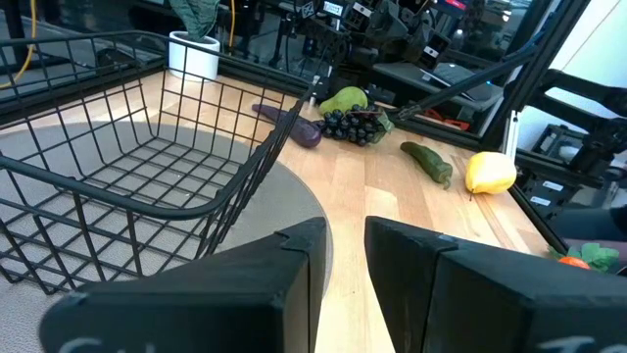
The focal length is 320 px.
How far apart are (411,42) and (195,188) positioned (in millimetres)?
436

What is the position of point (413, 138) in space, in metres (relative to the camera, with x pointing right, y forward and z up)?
(0.229, 0.742, 0.092)

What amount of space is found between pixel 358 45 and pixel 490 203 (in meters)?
0.387

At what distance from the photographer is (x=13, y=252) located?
24.3 centimetres

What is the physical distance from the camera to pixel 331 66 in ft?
2.155

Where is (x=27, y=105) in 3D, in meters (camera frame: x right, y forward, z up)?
(-0.356, 0.386, 0.089)

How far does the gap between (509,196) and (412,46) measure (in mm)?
348

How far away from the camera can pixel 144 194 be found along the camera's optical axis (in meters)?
0.342

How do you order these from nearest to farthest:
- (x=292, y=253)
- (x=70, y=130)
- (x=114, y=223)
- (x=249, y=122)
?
1. (x=292, y=253)
2. (x=114, y=223)
3. (x=70, y=130)
4. (x=249, y=122)

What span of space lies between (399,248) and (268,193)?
0.351m

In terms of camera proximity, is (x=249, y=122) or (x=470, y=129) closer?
(x=249, y=122)

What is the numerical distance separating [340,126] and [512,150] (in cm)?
33.0

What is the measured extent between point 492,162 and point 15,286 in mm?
642

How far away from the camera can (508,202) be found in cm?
59.5

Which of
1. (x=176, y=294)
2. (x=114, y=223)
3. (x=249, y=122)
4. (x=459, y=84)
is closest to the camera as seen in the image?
(x=176, y=294)

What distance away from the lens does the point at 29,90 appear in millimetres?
406

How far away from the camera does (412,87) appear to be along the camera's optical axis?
0.845m

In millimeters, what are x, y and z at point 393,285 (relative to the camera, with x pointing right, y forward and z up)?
(19, 79, -27)

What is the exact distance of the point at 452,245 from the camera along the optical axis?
0.208 feet

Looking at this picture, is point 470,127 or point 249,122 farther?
point 470,127

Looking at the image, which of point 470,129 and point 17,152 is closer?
point 17,152

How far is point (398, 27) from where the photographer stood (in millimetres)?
536

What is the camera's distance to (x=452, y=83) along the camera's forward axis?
795 millimetres
